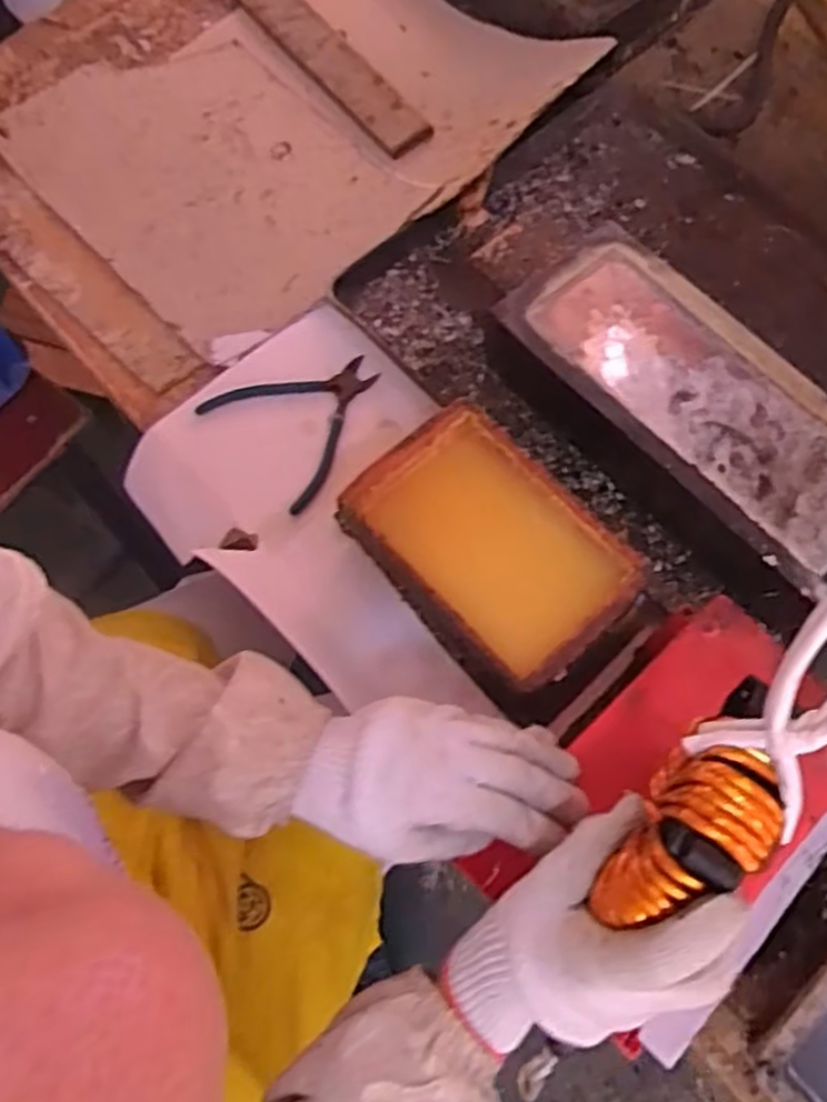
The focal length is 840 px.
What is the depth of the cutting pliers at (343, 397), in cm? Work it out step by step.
Edges: (194, 411), (379, 376)
True size across the line of sight ≈ 15.6 cm
Size in the image = √((379 - 194)² + (411 - 376)²) = 188 px
Depth = focal length × true size / size in the image = 840 × 15.6 / 188 = 69.7 cm
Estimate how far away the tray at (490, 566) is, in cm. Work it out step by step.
Edges: (394, 447), (596, 639)
True size across the line of sight ≈ 20.8 cm
Size in the image = √((596 - 394)² + (639 - 447)²) = 279 px
Depth = focal length × true size / size in the image = 840 × 20.8 / 279 = 62.6 cm
